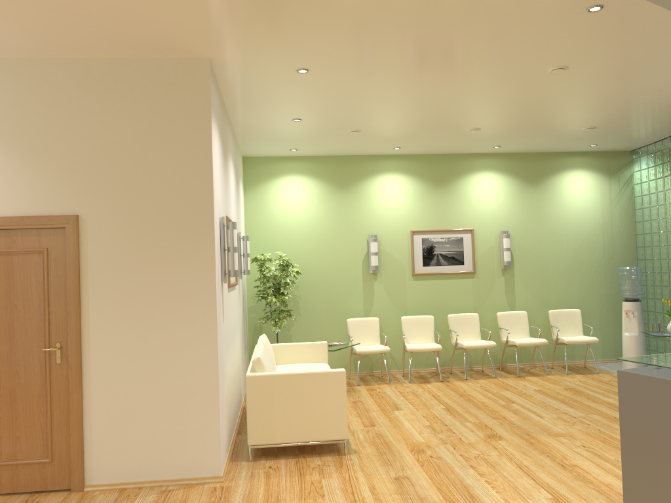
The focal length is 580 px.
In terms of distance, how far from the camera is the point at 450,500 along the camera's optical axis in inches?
159

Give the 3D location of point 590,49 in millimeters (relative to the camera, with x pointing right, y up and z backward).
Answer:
(2082, 1649, -4741)

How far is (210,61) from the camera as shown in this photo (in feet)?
15.4

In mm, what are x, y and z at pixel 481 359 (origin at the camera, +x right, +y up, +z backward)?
(2260, -1674, -8967)

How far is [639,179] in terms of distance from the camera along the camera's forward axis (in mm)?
9133

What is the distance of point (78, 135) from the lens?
178 inches

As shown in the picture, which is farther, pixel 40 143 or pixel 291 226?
pixel 291 226

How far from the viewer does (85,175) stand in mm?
4521

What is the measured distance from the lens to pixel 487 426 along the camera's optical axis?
5815mm

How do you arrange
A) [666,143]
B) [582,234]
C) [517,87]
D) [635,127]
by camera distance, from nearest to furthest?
[517,87]
[635,127]
[666,143]
[582,234]

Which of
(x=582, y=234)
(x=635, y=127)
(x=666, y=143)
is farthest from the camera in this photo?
(x=582, y=234)

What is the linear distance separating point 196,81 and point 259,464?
3.20 meters

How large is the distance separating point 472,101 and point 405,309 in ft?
12.1

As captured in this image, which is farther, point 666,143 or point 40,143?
point 666,143

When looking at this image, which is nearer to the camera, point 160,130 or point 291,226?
point 160,130

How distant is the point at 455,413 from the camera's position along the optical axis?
6.36m

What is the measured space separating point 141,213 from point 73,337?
42.7 inches

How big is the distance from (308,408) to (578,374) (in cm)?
495

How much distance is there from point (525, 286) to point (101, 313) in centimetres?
661

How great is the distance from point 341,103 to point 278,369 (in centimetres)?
301

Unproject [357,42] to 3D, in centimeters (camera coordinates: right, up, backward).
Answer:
(17, 159, -442)

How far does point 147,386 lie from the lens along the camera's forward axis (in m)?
4.51

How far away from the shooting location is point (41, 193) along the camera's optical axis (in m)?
4.49
